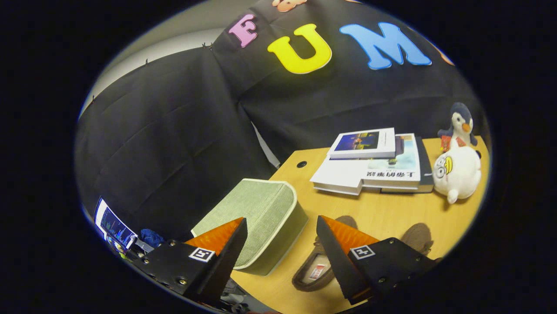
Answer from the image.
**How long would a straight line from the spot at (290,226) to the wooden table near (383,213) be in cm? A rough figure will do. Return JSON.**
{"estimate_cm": 25}

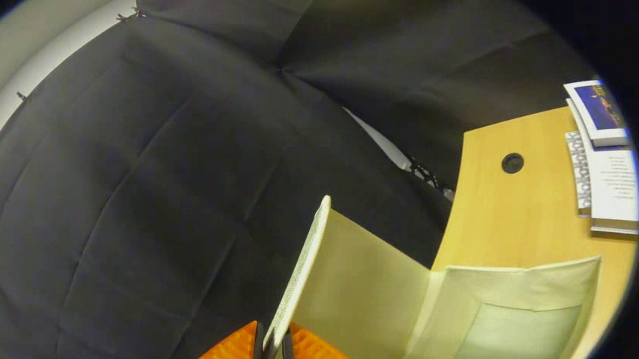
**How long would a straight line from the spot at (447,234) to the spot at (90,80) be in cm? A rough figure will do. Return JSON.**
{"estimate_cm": 106}

